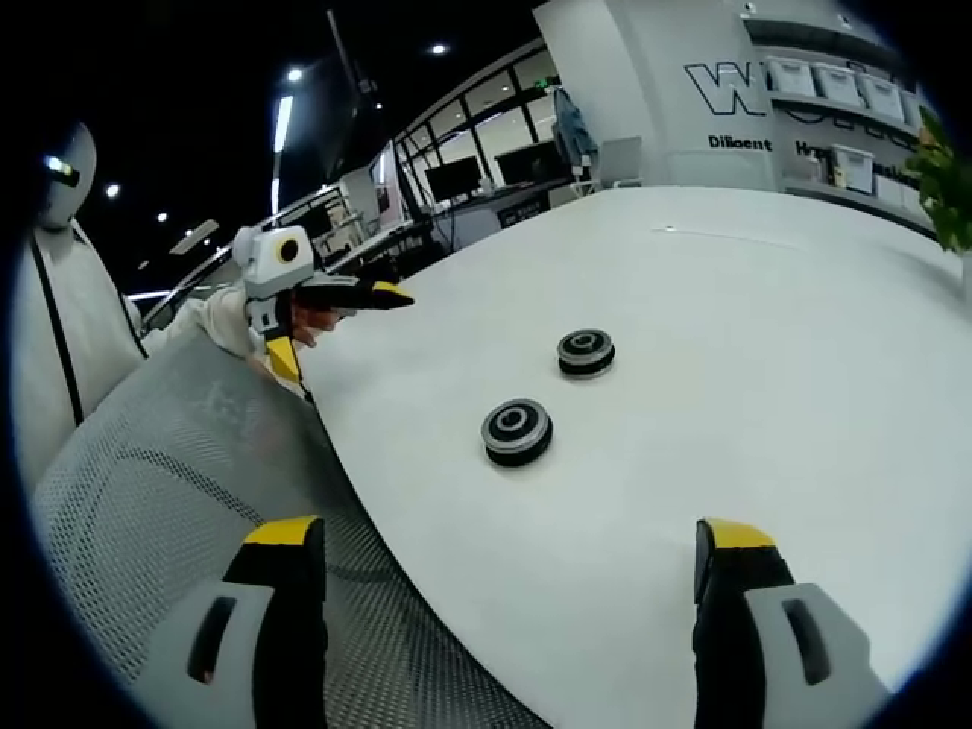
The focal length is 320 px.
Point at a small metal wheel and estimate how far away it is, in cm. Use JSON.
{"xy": [518, 429], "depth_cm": 18.5}
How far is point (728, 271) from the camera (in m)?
0.296
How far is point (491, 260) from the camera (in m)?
0.583
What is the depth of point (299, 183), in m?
3.784
